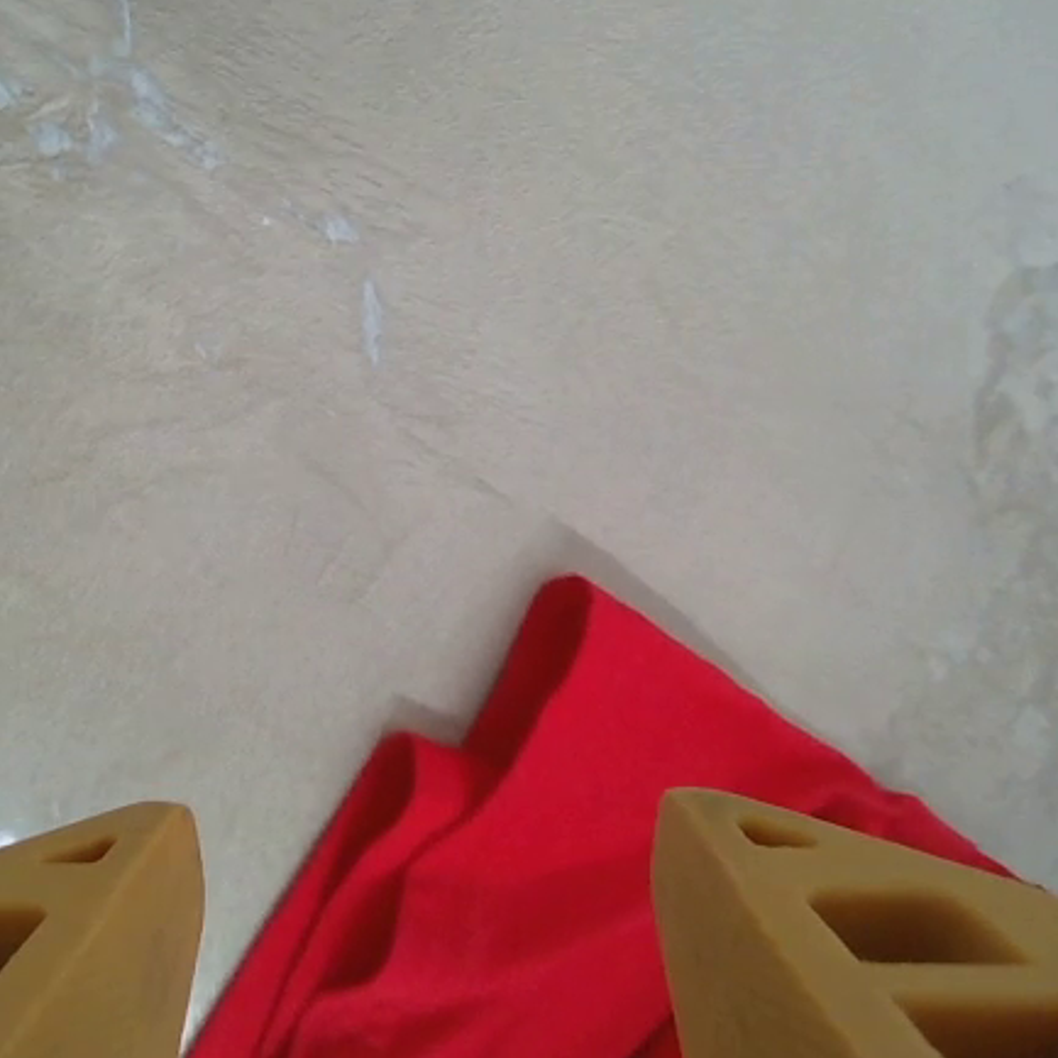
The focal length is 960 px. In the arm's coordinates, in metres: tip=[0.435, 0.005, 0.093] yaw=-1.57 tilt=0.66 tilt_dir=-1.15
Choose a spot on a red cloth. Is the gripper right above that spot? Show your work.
Red cloth: at (460, 932)
Where the gripper would land: (150, 626)
Offset right in the image ≈ 0.056 m
Offset up in the image ≈ -0.073 m
Image right, in the arm's axes = (cos(yaw), sin(yaw)) = (cos(-1.57), sin(-1.57)) = (0.001, -1.000)
Image up, in the arm's axes = (-sin(yaw), cos(yaw)) = (1.000, 0.001)
Move = offset right × image right + offset up × image up = 0.056 × (0.001, -1.000) + (-0.073) × (1.000, 0.001) = (-0.073, -0.056) m
Goal = tip + move = (0.435, 0.005) + (-0.073, -0.056) = (0.362, -0.051) m
Length of the move = √((-0.073)² + (-0.056)²) = 0.092 m
Lined up (within 0.02 m)? 0.092 ≥ 0.02, so no
